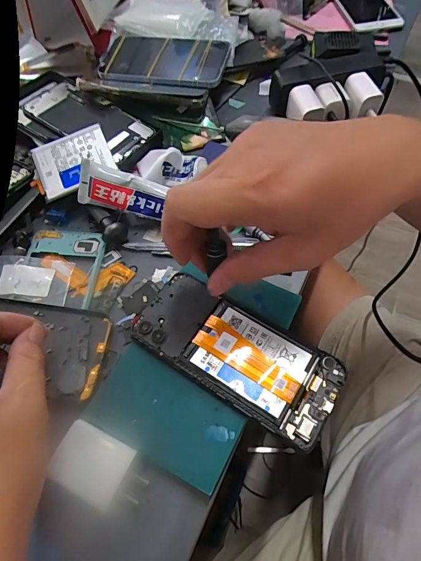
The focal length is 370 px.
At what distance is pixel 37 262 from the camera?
1.152ft

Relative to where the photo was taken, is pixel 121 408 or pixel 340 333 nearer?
pixel 121 408

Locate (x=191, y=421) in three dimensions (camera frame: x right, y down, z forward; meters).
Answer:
(-0.013, 0.102, 0.264)

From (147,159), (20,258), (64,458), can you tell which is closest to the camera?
(64,458)

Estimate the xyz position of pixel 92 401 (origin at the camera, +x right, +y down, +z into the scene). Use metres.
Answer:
(-0.091, 0.093, 0.282)

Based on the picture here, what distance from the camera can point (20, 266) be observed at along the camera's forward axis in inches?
13.53

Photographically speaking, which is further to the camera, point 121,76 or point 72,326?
point 121,76

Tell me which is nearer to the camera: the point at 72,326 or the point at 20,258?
the point at 72,326

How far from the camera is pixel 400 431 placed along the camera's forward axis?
14.44 inches

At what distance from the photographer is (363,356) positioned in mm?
520

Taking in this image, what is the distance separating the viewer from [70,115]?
1.392 feet

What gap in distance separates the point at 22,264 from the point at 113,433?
185 millimetres

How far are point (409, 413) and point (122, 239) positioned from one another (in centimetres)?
34.4

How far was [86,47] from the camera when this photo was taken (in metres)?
0.535

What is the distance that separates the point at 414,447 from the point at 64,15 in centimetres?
66.6

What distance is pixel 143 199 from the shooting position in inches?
14.08

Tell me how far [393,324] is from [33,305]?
1024 millimetres

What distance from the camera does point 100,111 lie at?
426 mm

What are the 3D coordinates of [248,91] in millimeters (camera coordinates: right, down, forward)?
(51, -251, 487)

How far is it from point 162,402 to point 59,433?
0.253 feet

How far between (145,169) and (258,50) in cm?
26.6

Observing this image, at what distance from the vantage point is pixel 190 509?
0.825 ft

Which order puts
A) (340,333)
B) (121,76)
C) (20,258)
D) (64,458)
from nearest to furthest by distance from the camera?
(64,458)
(20,258)
(121,76)
(340,333)
